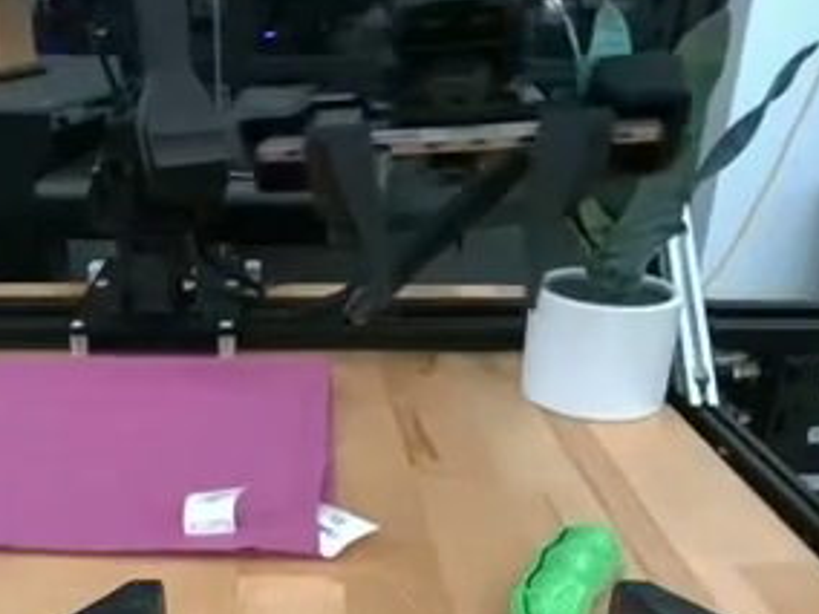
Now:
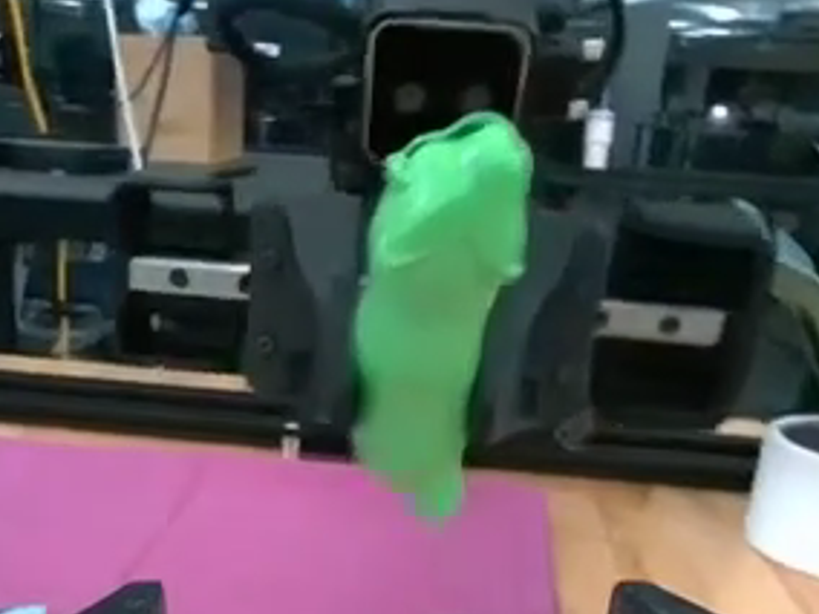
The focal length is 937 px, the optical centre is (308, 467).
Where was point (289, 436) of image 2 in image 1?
[77, 335]
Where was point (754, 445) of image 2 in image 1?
[527, 303]
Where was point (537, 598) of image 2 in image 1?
[312, 461]
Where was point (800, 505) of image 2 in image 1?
[566, 354]
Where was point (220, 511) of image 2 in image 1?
out of view
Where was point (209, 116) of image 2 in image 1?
out of view
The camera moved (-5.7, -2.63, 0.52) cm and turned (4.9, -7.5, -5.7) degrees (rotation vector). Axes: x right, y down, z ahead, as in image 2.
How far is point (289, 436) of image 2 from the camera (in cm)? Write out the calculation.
Match in image 1: (77, 335)
Lens distortion: small
Corrected for the turn = (77, 335) rotated by (-4.9, 7.5, 5.7) degrees = (215, 402)
Disparity in x = 215 - 289 = -74 px
Pixels from centre = 215 - 308 = -93 px
Depth = (focal length * move right - pixels from centre * move ahead) / disparity = (937 * (-5.7) - (-93) * 0.52) / (-74) = (-5340.9 - (-48.36)) / (-74) = -5292.54 / (-74) = 71.5 cm
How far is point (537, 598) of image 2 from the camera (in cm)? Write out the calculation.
Match in image 1: (312, 461)
Lens distortion: small
Corrected for the turn = (312, 461) rotated by (-4.9, 7.5, 5.7) degrees = (432, 548)
Disparity in x = 432 - 537 = -105 px
Pixels from centre = 432 - 308 = 124 px
Depth = (focal length * move right - pixels from centre * move ahead) / disparity = (937 * (-5.7) - 124 * 0.52) / (-105) = (-5340.9 - 64.48) / (-105) = -5405.38 / (-105) = 51.5 cm
